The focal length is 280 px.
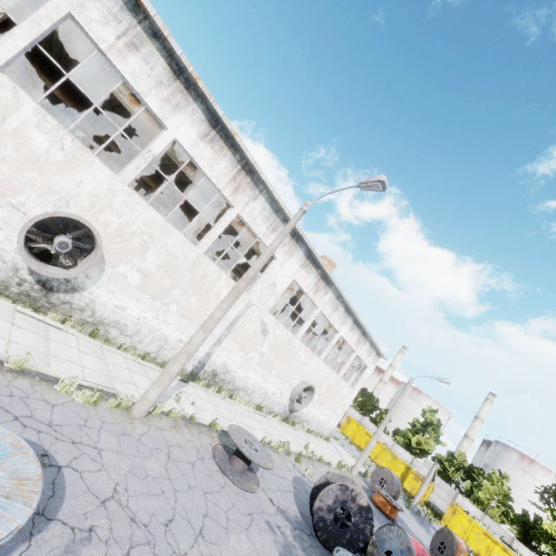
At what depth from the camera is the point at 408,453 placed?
40125mm

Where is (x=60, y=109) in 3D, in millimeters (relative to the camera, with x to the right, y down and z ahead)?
(-16977, -13182, 21688)

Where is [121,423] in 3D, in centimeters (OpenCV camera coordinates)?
(-427, 396, 757)

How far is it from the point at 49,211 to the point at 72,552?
9191mm

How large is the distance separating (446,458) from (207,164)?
49746mm

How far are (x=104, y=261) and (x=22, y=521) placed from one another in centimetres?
892

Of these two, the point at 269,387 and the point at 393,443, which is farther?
the point at 393,443

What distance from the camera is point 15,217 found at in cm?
869

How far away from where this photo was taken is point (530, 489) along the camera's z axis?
51.8 m

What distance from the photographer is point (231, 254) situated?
116 feet

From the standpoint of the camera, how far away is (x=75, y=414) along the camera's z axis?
6.66 meters

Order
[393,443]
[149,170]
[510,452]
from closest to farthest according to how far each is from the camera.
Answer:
1. [149,170]
2. [393,443]
3. [510,452]

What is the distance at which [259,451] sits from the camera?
10.0 metres

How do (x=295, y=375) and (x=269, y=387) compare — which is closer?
(x=269, y=387)

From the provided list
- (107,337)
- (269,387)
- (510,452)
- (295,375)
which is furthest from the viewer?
(510,452)

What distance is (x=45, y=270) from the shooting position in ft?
29.8

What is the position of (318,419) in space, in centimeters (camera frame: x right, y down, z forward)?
(357, 1249, 2459)

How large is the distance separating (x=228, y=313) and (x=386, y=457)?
3327 cm

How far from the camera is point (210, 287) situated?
13.8 meters

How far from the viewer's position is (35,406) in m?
6.06

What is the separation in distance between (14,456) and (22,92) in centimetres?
957

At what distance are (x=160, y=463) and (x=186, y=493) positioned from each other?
99cm

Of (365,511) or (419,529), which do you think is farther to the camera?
(419,529)
